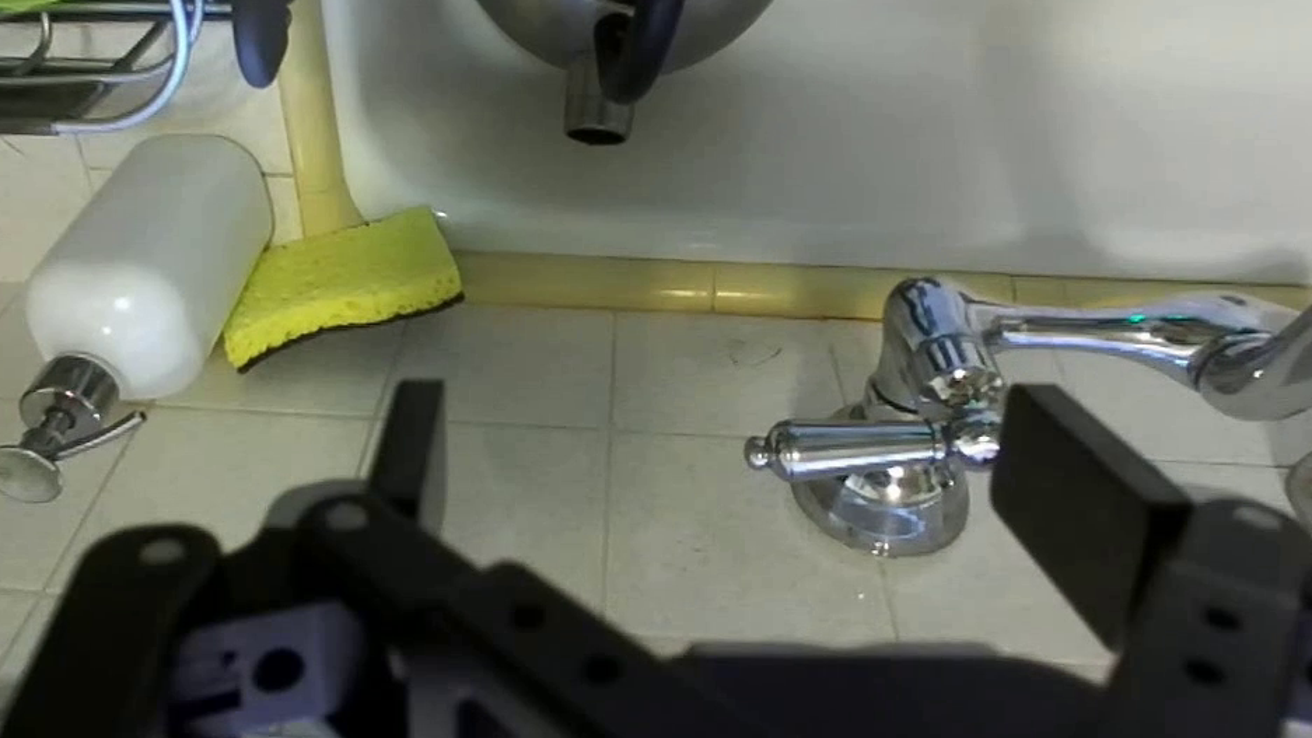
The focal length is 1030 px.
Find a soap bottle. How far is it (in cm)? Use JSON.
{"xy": [132, 291], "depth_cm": 41.1}
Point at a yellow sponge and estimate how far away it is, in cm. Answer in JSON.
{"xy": [368, 275], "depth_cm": 49.4}
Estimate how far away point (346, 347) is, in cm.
52.0
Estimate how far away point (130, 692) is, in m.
0.087
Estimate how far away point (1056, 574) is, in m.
0.143
